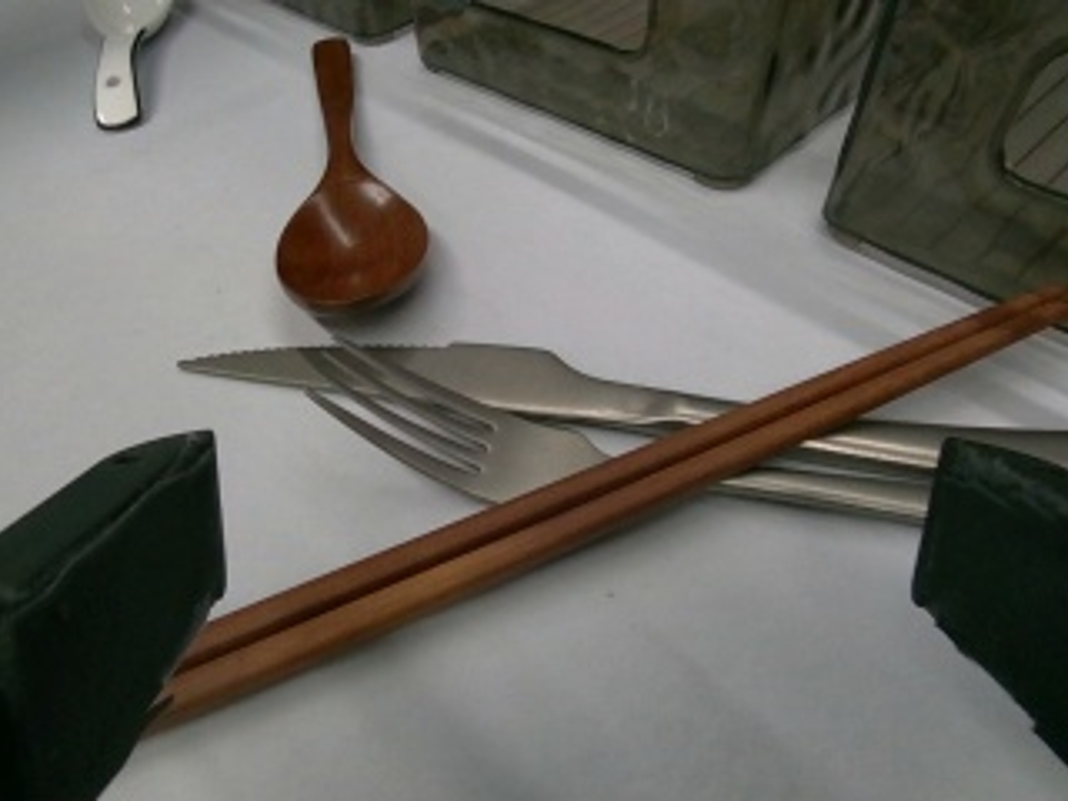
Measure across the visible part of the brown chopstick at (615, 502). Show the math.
Physical span ≈ 1.1 cm
Opposite edges: (600, 468), (625, 523)
Apparent span = sqrt((625 - 600)^2 + (523 - 468)^2) = 60 px
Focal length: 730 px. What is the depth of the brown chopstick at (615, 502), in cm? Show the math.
Depth = focal length * physical span / apparent span = 730 * 1.1 / 60 = 13.4 cm
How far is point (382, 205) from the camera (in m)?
0.205
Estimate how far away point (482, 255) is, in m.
0.207
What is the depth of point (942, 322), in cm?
17.4
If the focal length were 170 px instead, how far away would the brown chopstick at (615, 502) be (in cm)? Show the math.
Depth = focal length * physical span / apparent span = 170 * 1.1 / 60 = 3.1 cm
